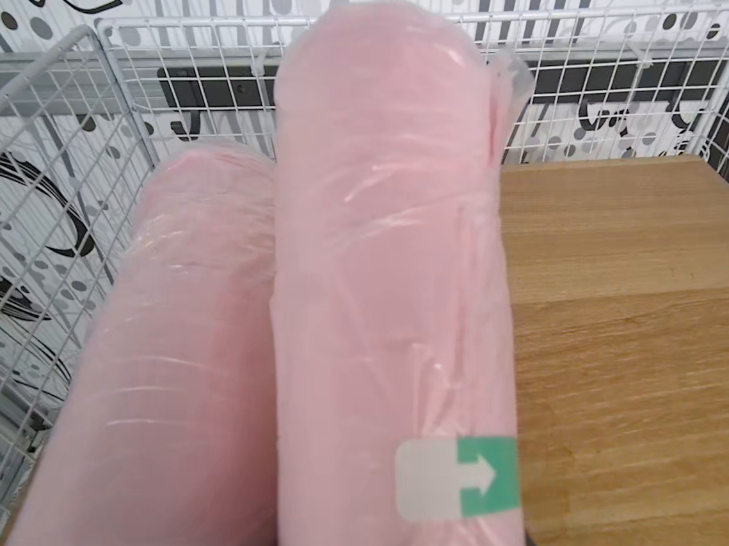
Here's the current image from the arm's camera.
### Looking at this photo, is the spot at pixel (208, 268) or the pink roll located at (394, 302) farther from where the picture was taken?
From the camera's viewpoint, the farther of the spot at pixel (208, 268) and the pink roll located at (394, 302) is the spot at pixel (208, 268).

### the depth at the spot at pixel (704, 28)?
From the lens, the spot at pixel (704, 28) is about 31.2cm away.

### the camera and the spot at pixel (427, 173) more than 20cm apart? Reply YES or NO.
NO

